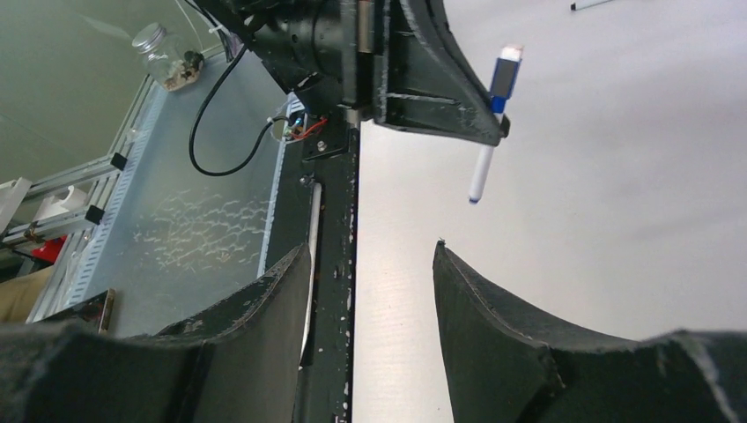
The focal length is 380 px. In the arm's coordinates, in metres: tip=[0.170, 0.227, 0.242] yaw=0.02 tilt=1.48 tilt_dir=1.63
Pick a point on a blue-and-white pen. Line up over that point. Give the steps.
Blue-and-white pen: at (509, 61)
Going straight down, the gripper lands at: (470, 366)
Gap right in the picture ≈ 0.074 m
Gap up in the picture ≈ 0.125 m
Picture right, in the arm's axes = (cos(yaw), sin(yaw)) = (cos(0.02), sin(0.02)) = (1.000, 0.020)
Picture up, in the arm's axes = (-sin(yaw), cos(yaw)) = (-0.020, 1.000)
Move = gap right × picture right + gap up × picture up = 0.074 × (1.000, 0.020) + 0.125 × (-0.020, 1.000) = (0.071, 0.126) m
New position = tip + move = (0.170, 0.227) + (0.071, 0.126) = (0.241, 0.353) m
Distance to move = √(0.071² + 0.126²) = 0.145 m
Lined up already (within 0.02 m)? 0.145 ≥ 0.02, so no
